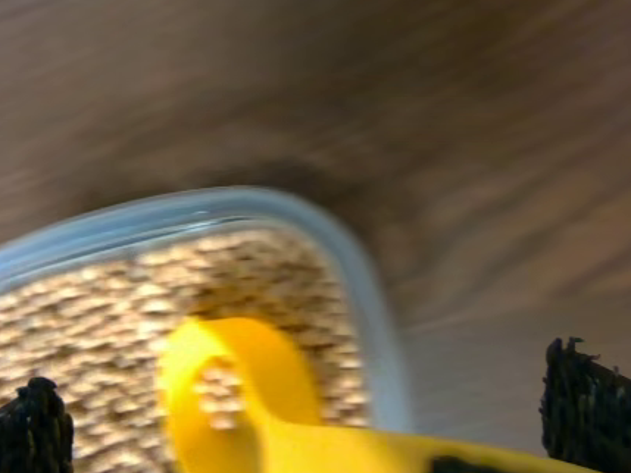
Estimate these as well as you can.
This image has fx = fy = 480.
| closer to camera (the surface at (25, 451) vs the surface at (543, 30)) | The surface at (25, 451). |
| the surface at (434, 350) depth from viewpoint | 209 millimetres. |
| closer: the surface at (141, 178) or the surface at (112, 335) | The surface at (112, 335). |
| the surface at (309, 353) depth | 171 millimetres. |
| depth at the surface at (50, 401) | 88 millimetres. |
